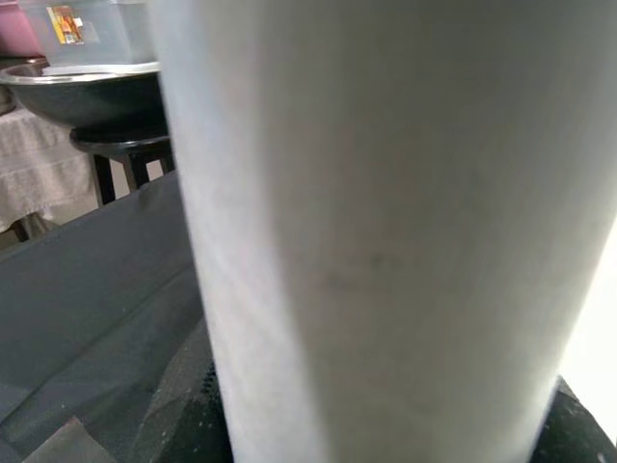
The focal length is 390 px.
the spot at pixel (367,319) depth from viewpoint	5 centimeters
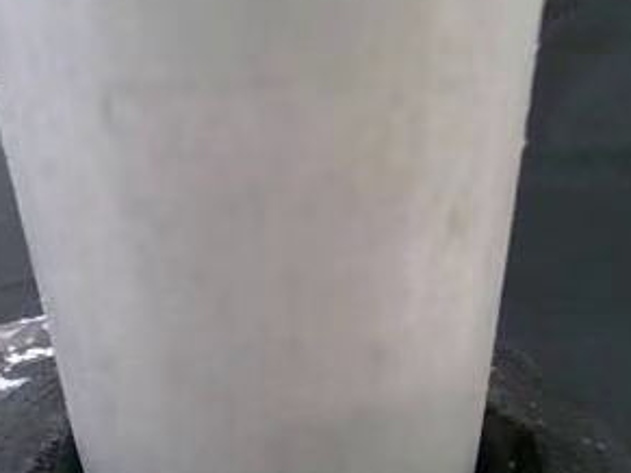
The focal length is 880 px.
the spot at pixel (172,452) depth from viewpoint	6 centimeters
